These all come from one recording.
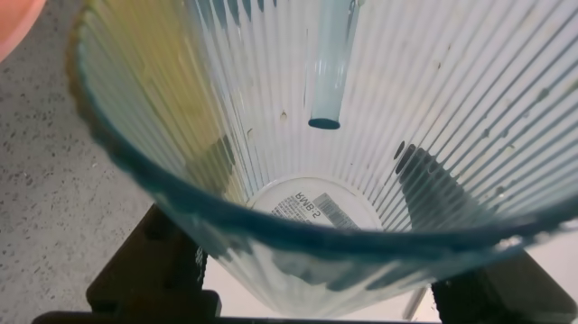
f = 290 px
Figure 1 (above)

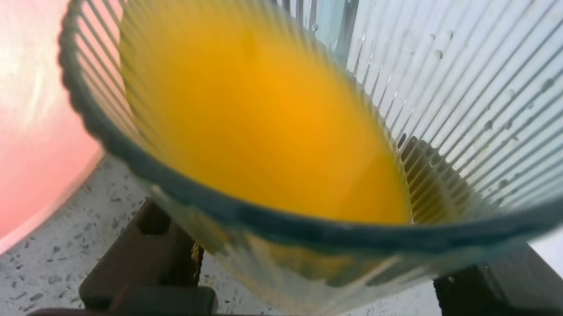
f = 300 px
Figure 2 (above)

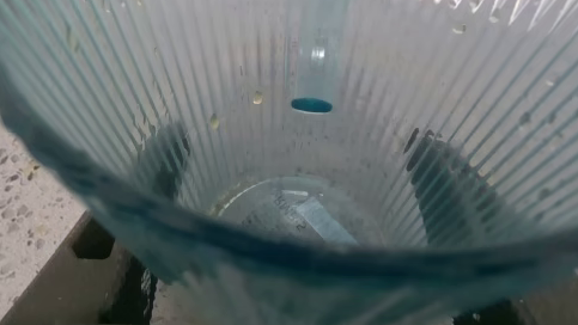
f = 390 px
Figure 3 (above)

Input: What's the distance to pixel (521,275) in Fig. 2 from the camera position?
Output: Roughly 6.9 cm.
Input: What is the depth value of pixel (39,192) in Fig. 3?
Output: About 13.7 cm.
